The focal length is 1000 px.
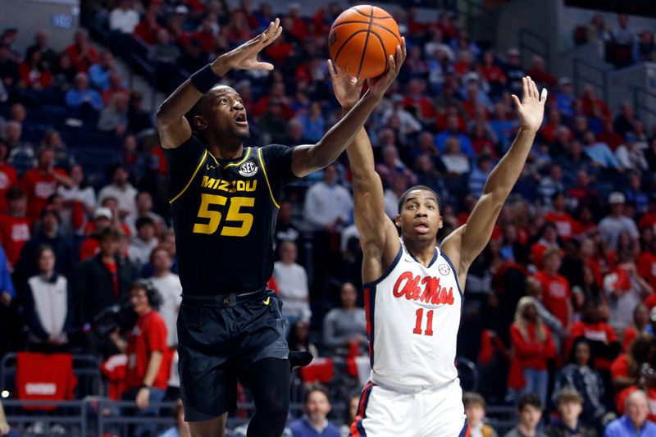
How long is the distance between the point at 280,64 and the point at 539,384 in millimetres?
8747

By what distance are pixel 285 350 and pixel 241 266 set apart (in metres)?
0.53

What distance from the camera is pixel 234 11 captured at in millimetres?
19000

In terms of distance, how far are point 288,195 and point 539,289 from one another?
420cm

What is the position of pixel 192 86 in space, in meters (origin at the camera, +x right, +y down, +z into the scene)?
(-0.73, -0.71, 5.35)

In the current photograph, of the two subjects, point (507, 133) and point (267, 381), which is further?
point (507, 133)

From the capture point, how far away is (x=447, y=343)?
6082 millimetres

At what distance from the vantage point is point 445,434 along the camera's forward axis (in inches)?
231

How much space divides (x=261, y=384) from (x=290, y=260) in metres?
6.65

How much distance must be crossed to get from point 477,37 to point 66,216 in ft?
52.8

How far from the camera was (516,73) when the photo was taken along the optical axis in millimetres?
21875

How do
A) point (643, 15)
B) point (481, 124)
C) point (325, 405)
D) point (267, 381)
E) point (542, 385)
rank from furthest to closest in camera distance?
point (643, 15), point (481, 124), point (542, 385), point (325, 405), point (267, 381)

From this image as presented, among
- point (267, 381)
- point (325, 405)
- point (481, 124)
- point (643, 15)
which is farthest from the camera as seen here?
point (643, 15)

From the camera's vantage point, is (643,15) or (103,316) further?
(643,15)

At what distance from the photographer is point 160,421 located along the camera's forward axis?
9.88 meters

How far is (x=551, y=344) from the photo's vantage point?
12102mm

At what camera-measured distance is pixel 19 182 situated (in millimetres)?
12516

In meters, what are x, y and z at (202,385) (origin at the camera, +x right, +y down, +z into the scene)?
(-0.69, 0.92, 5.50)

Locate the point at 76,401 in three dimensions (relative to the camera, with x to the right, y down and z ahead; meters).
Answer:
(-2.50, 1.82, 9.95)

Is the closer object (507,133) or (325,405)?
(325,405)

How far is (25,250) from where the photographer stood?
11.1 metres

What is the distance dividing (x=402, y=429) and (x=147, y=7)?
1439cm

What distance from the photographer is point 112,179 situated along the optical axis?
41.8ft
